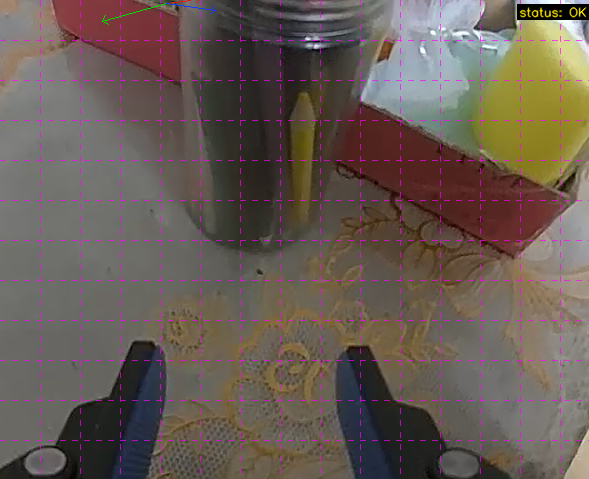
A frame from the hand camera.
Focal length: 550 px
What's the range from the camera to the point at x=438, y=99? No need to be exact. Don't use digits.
Twenty-two centimetres.
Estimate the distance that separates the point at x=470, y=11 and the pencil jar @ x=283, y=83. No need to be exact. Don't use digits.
Fourteen centimetres.
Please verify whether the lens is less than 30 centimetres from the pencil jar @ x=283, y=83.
Yes.
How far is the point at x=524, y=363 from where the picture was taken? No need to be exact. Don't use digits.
Twenty-three centimetres.
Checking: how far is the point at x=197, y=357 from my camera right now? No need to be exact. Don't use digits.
Twenty-one centimetres.
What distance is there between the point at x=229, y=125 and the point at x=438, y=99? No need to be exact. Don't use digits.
Eleven centimetres.
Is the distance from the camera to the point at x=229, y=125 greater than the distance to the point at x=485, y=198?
No.
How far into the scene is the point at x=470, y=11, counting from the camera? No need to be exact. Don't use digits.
Twenty-three centimetres.
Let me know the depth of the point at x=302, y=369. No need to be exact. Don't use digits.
Twenty-one centimetres.
